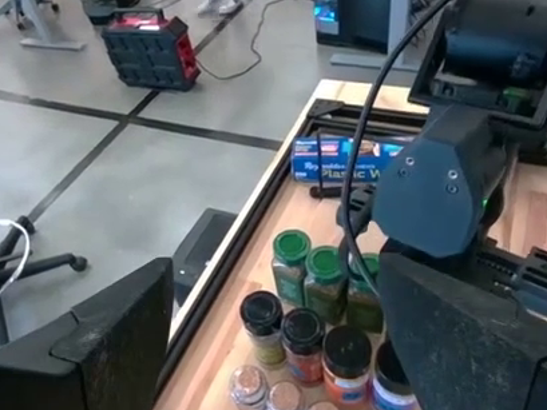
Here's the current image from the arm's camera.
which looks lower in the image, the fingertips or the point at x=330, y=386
The point at x=330, y=386
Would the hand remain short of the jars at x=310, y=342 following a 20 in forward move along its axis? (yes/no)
No
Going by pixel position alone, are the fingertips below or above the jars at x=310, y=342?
Above
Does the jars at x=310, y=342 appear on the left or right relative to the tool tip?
right
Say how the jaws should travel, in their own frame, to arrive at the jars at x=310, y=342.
2.5 in to the right, 8.5 in down, 9.7 in forward
